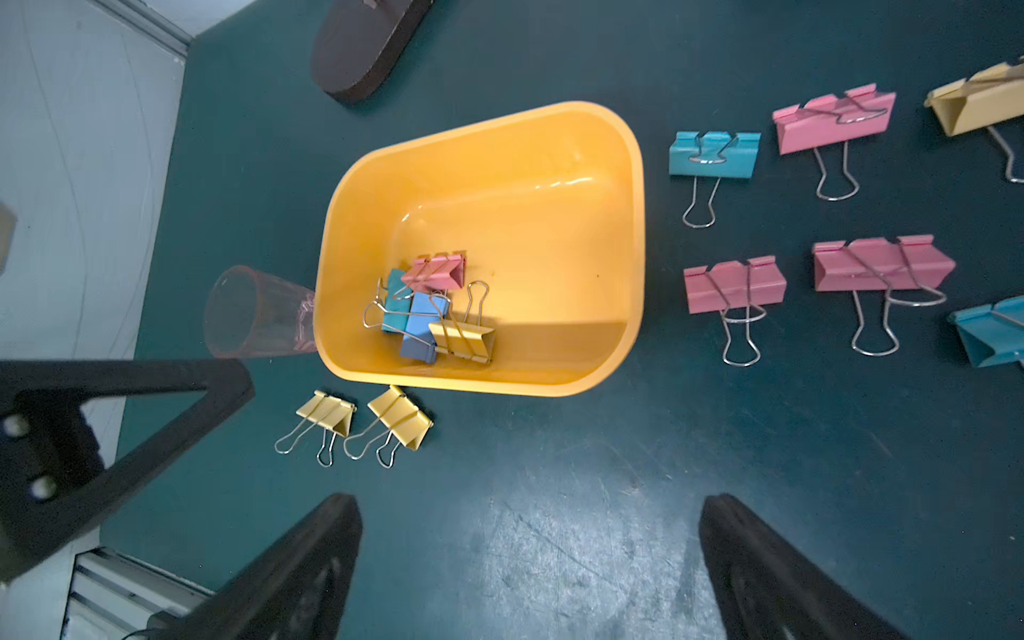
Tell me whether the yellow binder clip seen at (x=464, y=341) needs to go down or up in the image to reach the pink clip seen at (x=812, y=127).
up
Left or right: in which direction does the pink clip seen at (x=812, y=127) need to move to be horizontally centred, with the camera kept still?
left
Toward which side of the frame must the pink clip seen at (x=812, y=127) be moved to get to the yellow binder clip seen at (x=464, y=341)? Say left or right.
left
